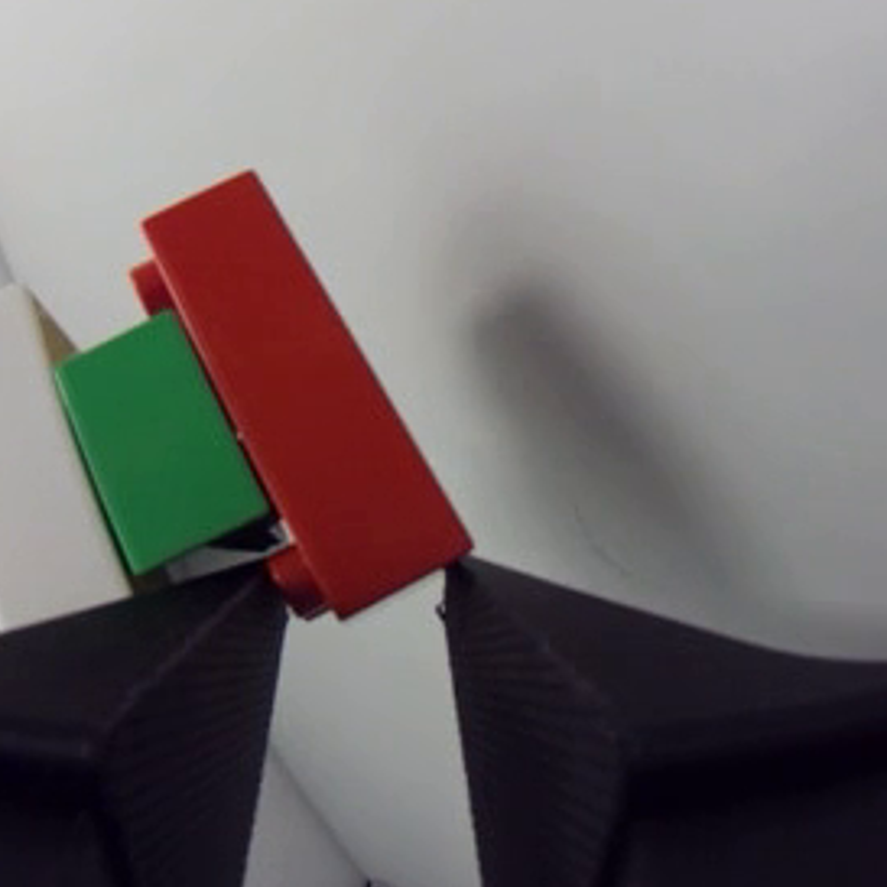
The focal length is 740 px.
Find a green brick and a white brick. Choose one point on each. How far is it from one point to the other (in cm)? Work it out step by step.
Green brick: pixel (164, 443), depth: about 9.7 cm
White brick: pixel (14, 449), depth: about 9.6 cm
Offset across the image: about 2.2 cm
Depth offset = 9.7 - 9.6 = 0.1 cm
Total distance = sqrt(offset across the image^2 + depth offset^2) = sqrt(2.2^2 + 0.1^2) = 2.2 cm
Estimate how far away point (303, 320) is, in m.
0.103
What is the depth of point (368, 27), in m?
0.132
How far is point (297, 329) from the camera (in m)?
0.102
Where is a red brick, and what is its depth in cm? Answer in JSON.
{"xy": [300, 401], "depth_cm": 9.9}
